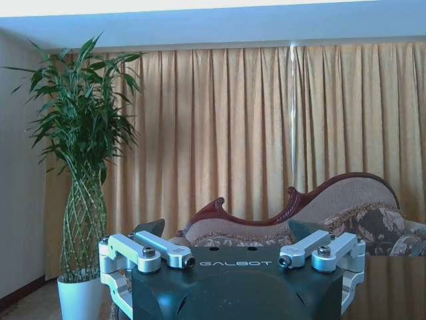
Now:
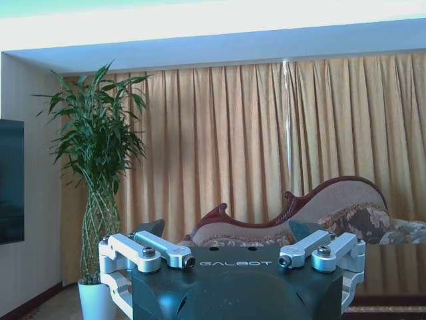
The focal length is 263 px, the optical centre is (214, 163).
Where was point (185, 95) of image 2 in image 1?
[183, 79]
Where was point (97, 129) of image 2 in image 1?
[82, 110]
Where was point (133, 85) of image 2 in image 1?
[126, 64]
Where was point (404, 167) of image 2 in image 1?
[416, 164]
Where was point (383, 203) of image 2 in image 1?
[396, 203]
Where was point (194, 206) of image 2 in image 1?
[188, 199]
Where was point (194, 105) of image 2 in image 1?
[192, 89]
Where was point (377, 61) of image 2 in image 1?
[393, 48]
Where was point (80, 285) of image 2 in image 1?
[59, 282]
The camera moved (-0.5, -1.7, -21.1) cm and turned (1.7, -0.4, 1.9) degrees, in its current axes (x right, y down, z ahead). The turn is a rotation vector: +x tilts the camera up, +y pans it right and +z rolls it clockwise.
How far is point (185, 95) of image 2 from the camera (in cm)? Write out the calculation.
Match in image 1: (183, 79)
Lens distortion: small
Corrected for the turn = (183, 79) rotated by (-1.7, 0.4, -1.9) degrees = (183, 89)
Shift in y = 89 - 95 = -6 px, too small to triangulate
Depth by eye: about 290.2 cm
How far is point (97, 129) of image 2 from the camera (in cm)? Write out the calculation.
Match in image 1: (82, 110)
Lens distortion: small
Corrected for the turn = (82, 110) rotated by (-1.7, 0.4, -1.9) degrees = (83, 123)
Shift in x = 83 - 97 = -14 px
Pixels from centre = 83 - 214 = -131 px
Depth = (focal length * move right - pixels from centre * move ahead) / shift = (263 * (-0.5) - (-131) * (-21.1)) / (-14) = (-131.5 - 2764.1) / (-14) = -2895.6 / (-14) = 206.8 cm
